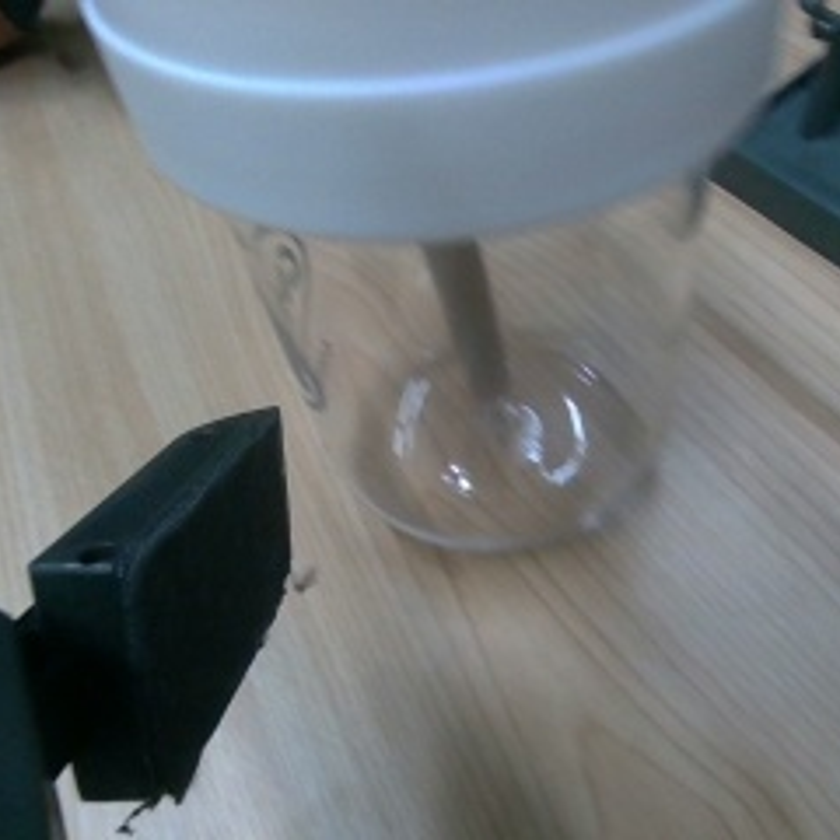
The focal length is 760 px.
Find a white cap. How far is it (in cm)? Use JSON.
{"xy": [428, 120], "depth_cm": 7.0}
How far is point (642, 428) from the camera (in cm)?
14.3
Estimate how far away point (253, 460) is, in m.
0.083
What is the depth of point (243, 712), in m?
0.135
